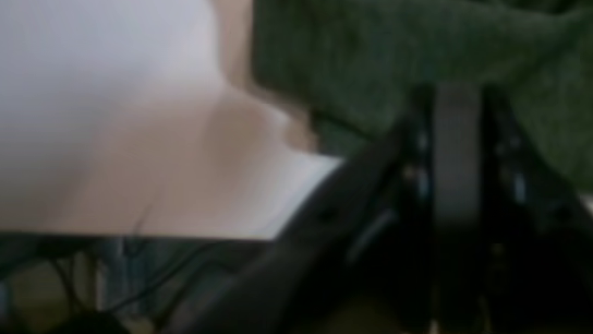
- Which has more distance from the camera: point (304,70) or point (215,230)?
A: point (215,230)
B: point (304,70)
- A
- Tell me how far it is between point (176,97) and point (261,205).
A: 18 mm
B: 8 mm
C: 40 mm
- C
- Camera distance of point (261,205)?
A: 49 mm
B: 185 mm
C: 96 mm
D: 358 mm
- B
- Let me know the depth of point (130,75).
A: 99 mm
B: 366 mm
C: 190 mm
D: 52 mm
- C
